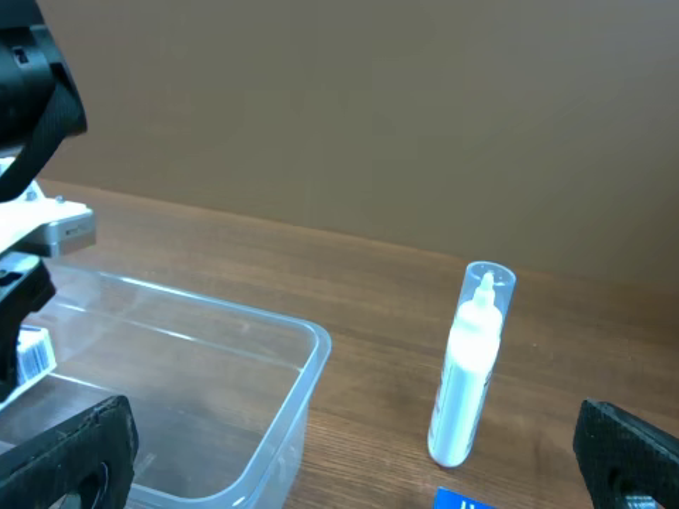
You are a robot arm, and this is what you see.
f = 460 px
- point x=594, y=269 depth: 56 centimetres
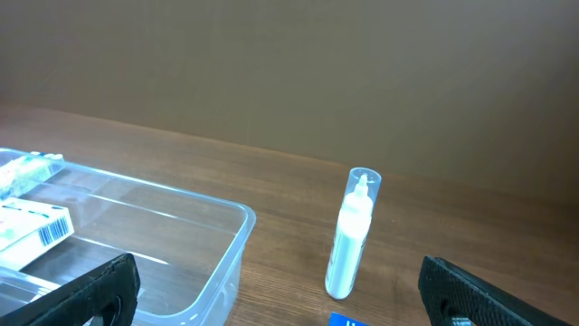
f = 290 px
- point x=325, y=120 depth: 58 centimetres
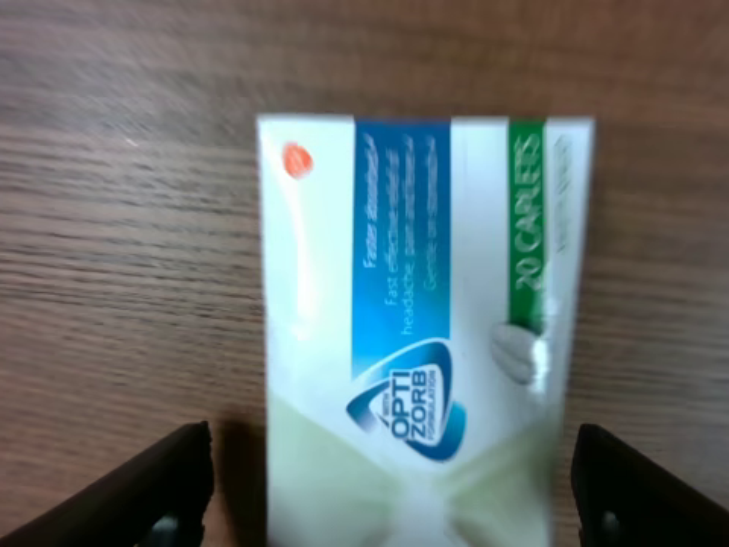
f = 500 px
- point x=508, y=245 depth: 8 centimetres
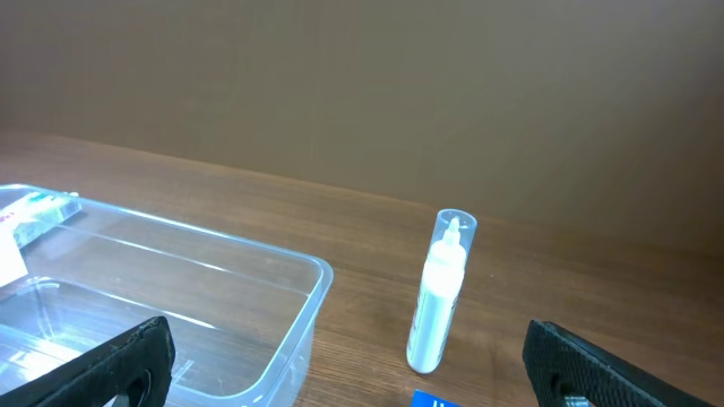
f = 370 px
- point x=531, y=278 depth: 45 centimetres
